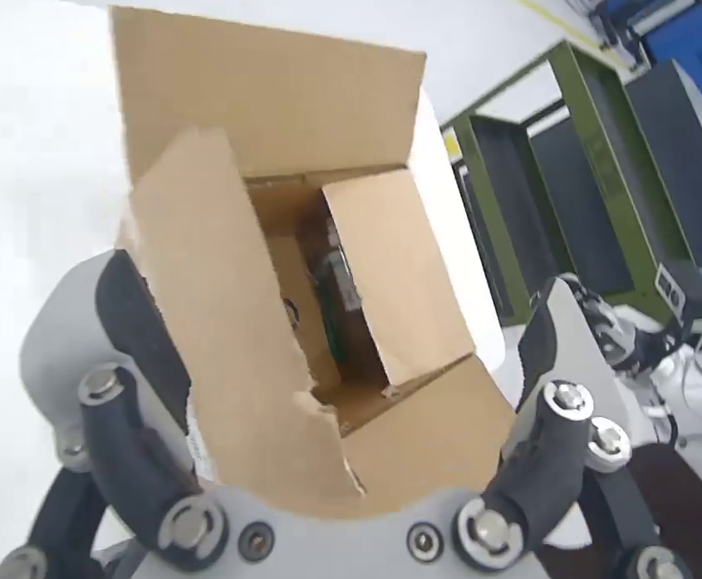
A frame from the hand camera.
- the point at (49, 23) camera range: 16.4 inches
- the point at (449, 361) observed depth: 17.7 inches
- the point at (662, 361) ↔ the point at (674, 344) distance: 1.0 inches
